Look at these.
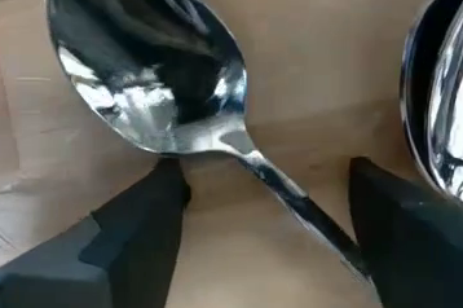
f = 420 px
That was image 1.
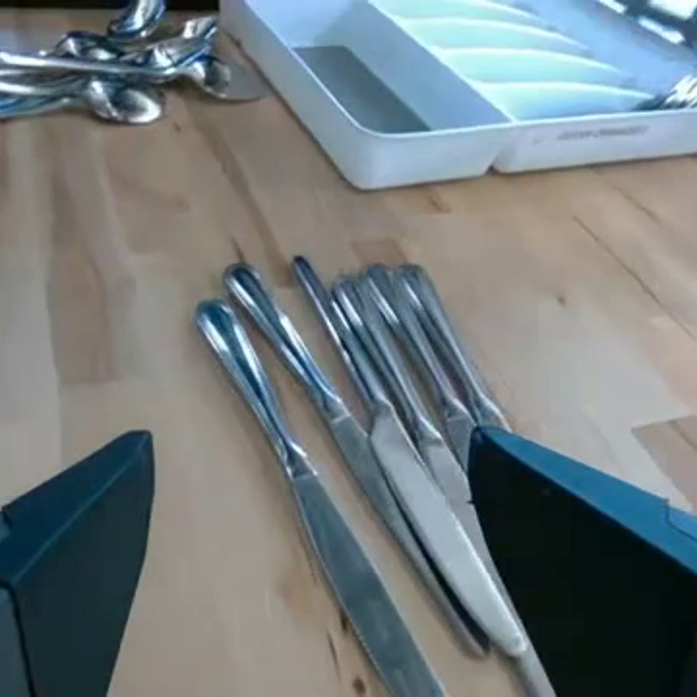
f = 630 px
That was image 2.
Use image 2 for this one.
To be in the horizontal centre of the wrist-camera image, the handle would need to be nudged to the right.
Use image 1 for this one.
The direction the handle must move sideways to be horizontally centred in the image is left.
